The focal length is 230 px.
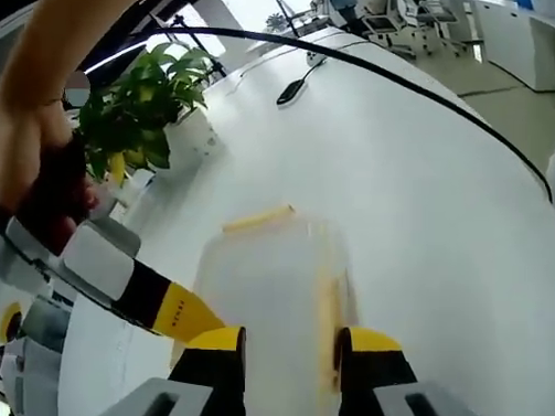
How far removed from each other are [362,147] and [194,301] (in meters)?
0.258

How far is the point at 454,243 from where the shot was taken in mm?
149

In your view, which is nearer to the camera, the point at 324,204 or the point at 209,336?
the point at 209,336

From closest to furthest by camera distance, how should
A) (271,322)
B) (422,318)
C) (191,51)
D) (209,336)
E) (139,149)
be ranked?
(209,336)
(422,318)
(271,322)
(139,149)
(191,51)

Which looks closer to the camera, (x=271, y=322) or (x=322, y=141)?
(x=271, y=322)

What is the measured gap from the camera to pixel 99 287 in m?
0.068

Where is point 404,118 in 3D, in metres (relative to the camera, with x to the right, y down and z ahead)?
(0.171, -0.126, 0.270)

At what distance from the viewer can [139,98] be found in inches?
13.99

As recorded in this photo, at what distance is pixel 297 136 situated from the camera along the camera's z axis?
1.215 feet

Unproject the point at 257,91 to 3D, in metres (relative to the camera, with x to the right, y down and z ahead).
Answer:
(-0.069, -0.383, 0.698)

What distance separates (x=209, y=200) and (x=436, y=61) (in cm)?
268.5

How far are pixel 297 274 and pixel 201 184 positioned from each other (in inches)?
12.30

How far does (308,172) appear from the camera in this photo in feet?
0.973

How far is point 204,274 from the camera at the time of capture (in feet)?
0.916

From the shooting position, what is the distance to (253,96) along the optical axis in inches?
26.77

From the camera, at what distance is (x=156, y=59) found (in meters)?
0.363

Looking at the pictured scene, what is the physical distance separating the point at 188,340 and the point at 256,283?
0.136m

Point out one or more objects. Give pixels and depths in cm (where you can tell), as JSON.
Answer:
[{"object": "clear plastic container", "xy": [276, 279]}, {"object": "black cable", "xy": [390, 75]}, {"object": "potted plant", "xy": [143, 103], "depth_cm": 36.1}, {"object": "round white table", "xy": [419, 191], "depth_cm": 19.5}, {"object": "yellow latch", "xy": [259, 219], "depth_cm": 28.7}]
